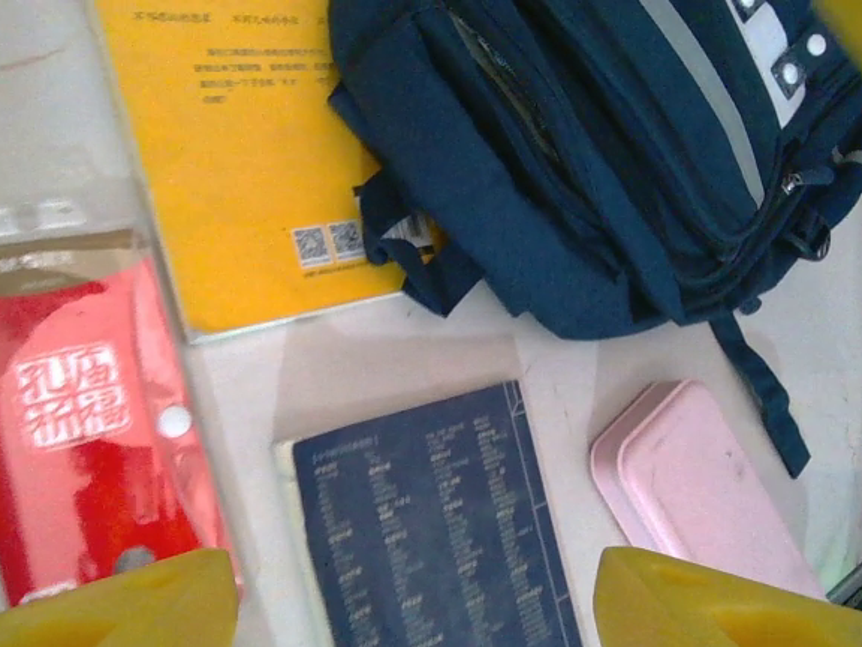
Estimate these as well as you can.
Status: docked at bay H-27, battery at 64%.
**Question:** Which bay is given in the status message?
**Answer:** Bay H-27

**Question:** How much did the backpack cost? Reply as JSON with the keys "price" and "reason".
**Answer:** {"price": null, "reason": "The photo doesn't show what the backpack cost, so I can't tell."}

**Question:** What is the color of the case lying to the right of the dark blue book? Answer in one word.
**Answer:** Pink

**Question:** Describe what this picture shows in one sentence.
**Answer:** A dark blue backpack, a yellow book, a dark blue book, a red packet with Chinese characters and a pink case lie on a pale surface, with yellow gripper fingers at the bottom edge.

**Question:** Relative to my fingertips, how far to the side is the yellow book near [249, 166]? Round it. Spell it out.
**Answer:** Left by seven centimetres

